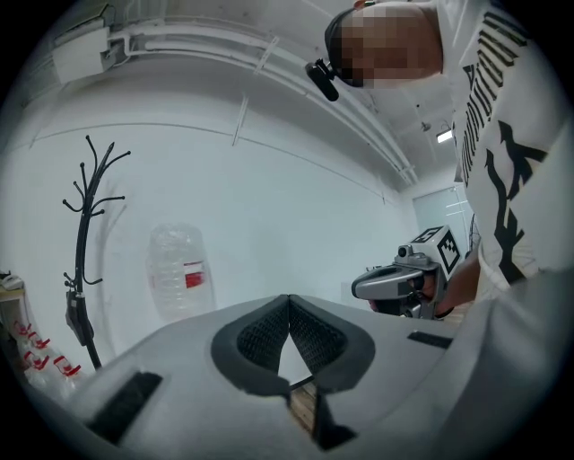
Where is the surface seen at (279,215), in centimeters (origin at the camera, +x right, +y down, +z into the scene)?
(-6.4, -11.2, 104.1)

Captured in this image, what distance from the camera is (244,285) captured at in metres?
0.819

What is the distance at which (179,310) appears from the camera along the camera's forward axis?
0.441 meters

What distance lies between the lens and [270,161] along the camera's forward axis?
1103 millimetres

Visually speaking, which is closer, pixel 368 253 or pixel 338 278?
pixel 338 278

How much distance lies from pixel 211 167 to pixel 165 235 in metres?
0.640

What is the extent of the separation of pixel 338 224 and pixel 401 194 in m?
2.535

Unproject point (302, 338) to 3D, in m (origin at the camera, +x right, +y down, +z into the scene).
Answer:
(0.011, 0.076, 0.079)

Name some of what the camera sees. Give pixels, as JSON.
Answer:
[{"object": "water bottle", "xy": [177, 269]}]

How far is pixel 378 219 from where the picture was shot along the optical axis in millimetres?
1776

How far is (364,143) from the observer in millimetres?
2011

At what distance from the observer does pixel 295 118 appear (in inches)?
53.23

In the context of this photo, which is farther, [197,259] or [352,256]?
[352,256]

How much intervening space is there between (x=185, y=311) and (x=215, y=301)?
275 mm

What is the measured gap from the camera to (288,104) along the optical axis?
1346 millimetres

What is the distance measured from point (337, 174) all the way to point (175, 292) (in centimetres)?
174.8

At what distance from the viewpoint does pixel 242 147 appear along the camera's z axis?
100.1 cm

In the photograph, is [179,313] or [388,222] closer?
[179,313]
